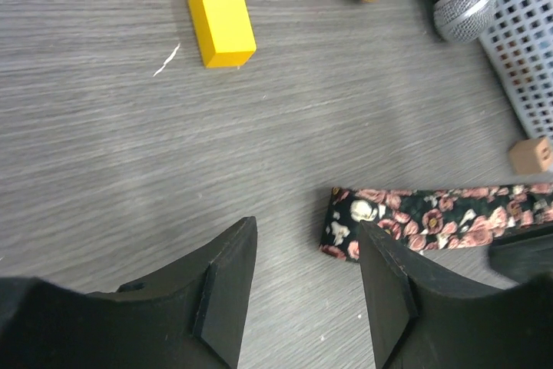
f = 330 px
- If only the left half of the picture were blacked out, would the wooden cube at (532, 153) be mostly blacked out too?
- no
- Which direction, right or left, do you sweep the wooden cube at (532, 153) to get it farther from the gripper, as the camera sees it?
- right
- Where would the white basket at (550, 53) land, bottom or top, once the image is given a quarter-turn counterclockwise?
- top
